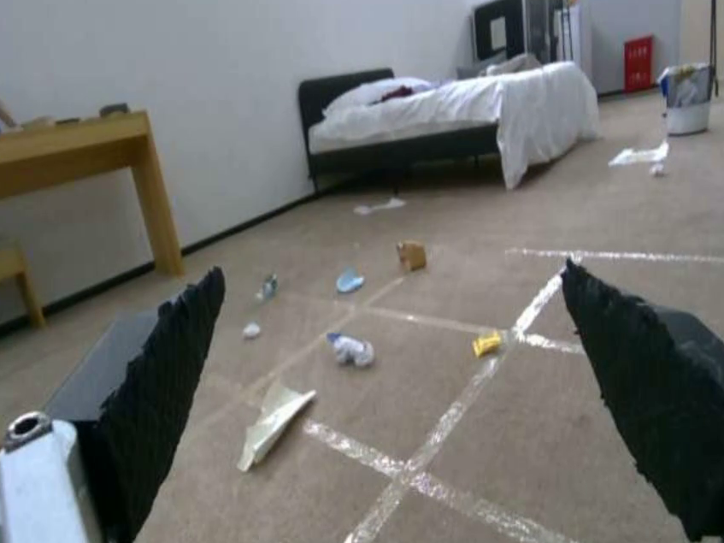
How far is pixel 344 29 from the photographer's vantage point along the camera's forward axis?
429.9cm

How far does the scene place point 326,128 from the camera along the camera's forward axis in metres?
3.83

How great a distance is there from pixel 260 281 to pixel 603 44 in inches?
243.10

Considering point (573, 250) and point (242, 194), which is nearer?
point (573, 250)

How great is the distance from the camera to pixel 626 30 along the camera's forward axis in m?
5.90

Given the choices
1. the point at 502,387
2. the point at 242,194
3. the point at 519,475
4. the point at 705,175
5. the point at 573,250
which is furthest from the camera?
the point at 242,194

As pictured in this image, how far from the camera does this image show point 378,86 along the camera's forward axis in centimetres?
390.4

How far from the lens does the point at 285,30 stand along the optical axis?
3.78 m

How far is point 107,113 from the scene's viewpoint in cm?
260.9

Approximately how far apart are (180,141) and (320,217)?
3.670ft

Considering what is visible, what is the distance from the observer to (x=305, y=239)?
9.185 feet

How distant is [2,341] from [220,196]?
156.4 centimetres

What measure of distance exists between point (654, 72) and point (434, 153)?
185.00 inches

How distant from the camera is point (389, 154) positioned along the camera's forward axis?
11.195 ft

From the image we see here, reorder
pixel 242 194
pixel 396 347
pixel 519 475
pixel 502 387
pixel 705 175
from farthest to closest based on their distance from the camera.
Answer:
1. pixel 242 194
2. pixel 705 175
3. pixel 396 347
4. pixel 502 387
5. pixel 519 475

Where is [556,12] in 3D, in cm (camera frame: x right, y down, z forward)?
(292.7, -291.8, 628.3)

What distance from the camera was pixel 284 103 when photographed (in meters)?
3.81

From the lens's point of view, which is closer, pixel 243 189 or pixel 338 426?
pixel 338 426

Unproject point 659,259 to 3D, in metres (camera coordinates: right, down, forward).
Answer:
(1.031, -0.031, 1.433)

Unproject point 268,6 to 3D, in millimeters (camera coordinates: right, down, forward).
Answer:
(-807, -1727, 3646)

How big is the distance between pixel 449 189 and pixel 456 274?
1.54m

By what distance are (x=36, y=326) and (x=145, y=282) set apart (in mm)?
606

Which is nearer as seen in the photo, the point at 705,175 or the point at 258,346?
the point at 258,346
